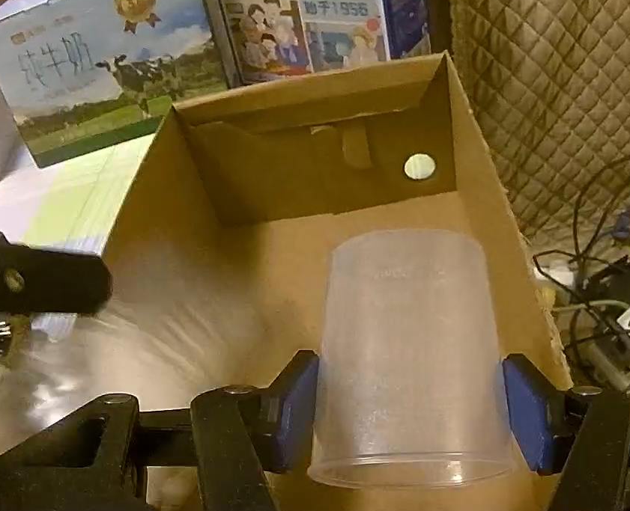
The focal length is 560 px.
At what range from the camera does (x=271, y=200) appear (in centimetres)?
47.1

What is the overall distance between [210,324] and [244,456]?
1.099ft

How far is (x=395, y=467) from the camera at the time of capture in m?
0.12

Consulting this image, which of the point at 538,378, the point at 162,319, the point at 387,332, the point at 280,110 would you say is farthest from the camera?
the point at 280,110

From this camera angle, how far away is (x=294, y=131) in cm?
42.2

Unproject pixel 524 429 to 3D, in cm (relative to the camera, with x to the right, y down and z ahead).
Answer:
(4.3, 3.7, 10.8)

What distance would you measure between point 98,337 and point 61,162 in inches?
18.46

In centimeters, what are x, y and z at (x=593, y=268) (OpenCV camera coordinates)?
(40.5, 2.2, 75.0)

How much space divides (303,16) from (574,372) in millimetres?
547

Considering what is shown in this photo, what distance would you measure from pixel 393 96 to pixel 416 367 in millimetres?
306

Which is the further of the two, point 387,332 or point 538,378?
point 387,332

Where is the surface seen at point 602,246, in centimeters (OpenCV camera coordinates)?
(43.1, -1.1, 76.7)

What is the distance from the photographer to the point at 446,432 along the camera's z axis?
0.385ft

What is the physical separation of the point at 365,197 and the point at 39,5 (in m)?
0.42

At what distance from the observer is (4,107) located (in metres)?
0.72

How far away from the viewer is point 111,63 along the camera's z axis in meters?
0.59

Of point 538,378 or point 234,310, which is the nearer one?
point 538,378

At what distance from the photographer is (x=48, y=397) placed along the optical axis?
1.288 ft

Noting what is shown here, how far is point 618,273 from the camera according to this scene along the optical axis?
71.9cm

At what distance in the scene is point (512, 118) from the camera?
68.0cm

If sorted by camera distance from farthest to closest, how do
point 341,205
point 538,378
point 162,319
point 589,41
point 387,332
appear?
point 589,41 > point 341,205 > point 162,319 > point 387,332 > point 538,378

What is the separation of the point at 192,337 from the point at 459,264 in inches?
10.57
